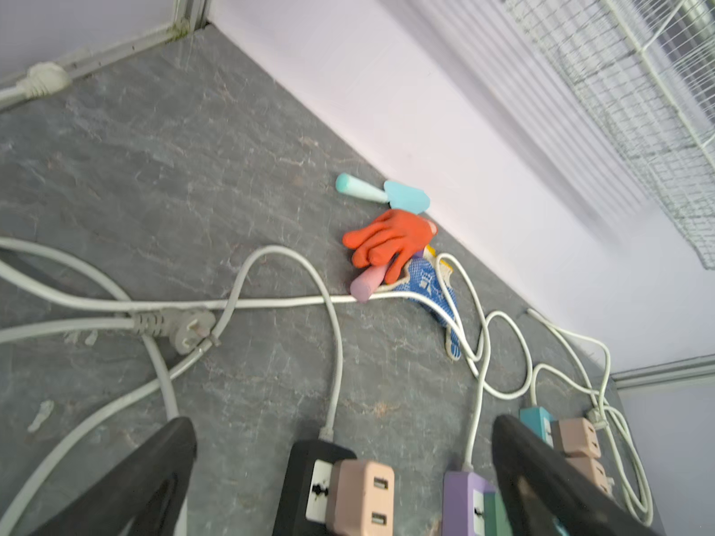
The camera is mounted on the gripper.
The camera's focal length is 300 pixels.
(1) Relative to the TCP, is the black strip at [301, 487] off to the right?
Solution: No
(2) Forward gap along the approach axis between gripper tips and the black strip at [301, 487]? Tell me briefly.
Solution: Around 0.069 m to go.
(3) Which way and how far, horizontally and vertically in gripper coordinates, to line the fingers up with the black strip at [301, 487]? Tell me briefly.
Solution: Go 0.025 m left and 0.151 m down.
